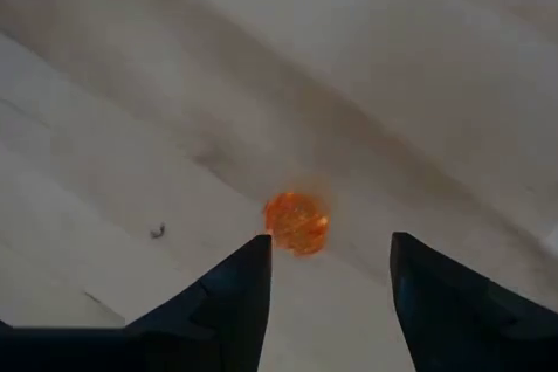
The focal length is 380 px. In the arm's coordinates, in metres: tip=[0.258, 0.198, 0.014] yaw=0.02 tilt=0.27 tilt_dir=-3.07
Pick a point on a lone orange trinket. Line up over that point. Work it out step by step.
Lone orange trinket: at (294, 225)
Spot straight below the gripper: (346, 210)
Offset right in the picture ≈ -0.018 m
Offset up in the picture ≈ -0.007 m
Picture right, in the arm's axes = (cos(yaw), sin(yaw)) = (cos(0.02), sin(0.02)) = (1.000, 0.020)
Picture up, in the arm's axes = (-sin(yaw), cos(yaw)) = (-0.020, 1.000)
Move = offset right × picture right + offset up × picture up = -0.018 × (1.000, 0.020) + (-0.007) × (-0.020, 1.000) = (-0.018, -0.007) m
Target = tip + move = (0.258, 0.198) + (-0.018, -0.007) = (0.240, 0.191) m
Length of the move = √((-0.018)² + (-0.007)²) = 0.019 m
Lined up before moving (within 0.02 m)? 0.019 < 0.02, so yes
